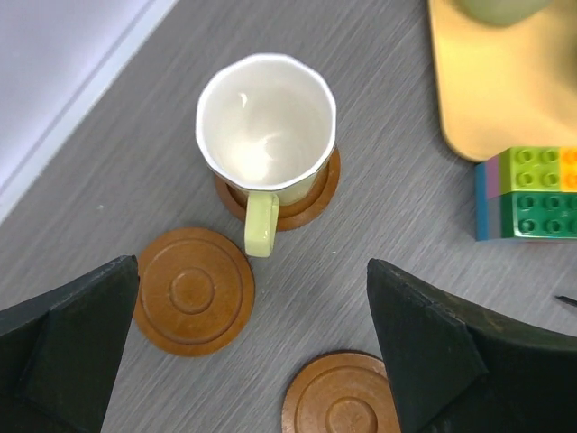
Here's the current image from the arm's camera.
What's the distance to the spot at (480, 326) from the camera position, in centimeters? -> It's roughly 8.3 centimeters from the lens.
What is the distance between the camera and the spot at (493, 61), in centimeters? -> 34.9 centimeters, roughly.
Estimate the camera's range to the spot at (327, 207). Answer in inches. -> Roughly 13.4 inches from the viewpoint.
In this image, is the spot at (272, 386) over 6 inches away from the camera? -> Yes
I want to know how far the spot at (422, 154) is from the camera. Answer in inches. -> 13.5 inches, roughly.
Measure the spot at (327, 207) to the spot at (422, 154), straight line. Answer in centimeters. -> Roughly 9.2 centimeters.
